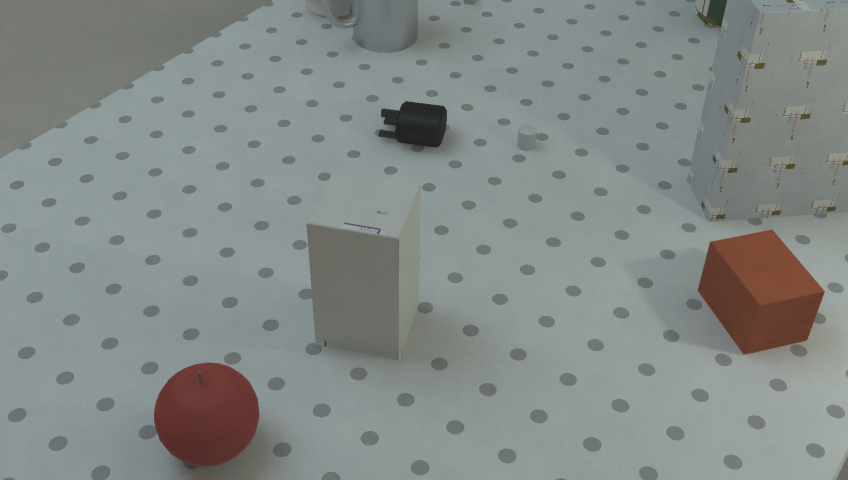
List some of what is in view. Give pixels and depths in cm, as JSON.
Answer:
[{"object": "plug", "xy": [416, 124], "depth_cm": 101.3}]

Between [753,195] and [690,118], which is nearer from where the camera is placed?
[753,195]

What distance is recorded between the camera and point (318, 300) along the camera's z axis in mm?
796

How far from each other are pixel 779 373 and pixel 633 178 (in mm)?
258

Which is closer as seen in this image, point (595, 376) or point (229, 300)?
point (595, 376)

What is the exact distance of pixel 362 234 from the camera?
742 mm

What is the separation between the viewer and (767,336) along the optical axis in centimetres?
82.1

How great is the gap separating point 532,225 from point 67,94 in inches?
82.69

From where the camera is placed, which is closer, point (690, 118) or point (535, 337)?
point (535, 337)

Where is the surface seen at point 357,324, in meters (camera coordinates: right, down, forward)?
(-0.051, 0.065, 0.803)

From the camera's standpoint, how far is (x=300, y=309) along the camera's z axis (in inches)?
33.85

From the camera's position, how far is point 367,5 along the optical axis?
1.136 metres

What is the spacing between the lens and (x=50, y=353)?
81.9 centimetres

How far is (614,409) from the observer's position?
2.574 ft

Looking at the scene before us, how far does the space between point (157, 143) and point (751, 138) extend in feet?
1.832

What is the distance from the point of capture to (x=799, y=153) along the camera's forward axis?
35.92 inches

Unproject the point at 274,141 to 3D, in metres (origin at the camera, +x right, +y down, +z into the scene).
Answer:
(-0.148, -0.097, 1.038)

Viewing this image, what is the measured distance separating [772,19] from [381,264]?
36.3cm
